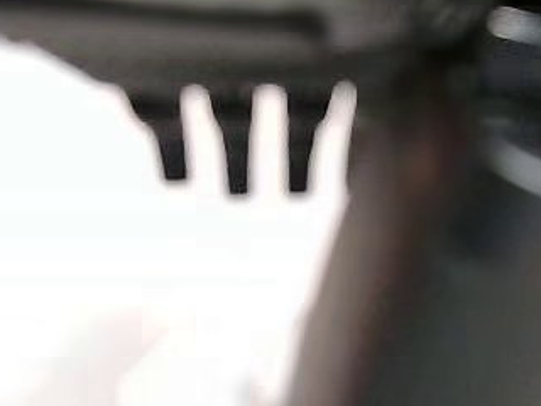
The surface at (232, 183) farther than the surface at (293, 131) by in centimeters?
=> 3.1 cm.
Estimate the real-world distance between the surface at (406, 170) and the surface at (284, 44). Measure in centimeters.
=> 2.2 cm.
Compared to the surface at (496, 327), how much farther from the lens is the surface at (249, 109) in centimeters?
=> 7.4 cm.
depth of the surface at (406, 170)
Measure in centimeters.
=> 6.5 cm.
Not the pixel distance, the real one: how far is the surface at (232, 183) from the surface at (293, 131) in centimeters?
=> 3.9 cm.
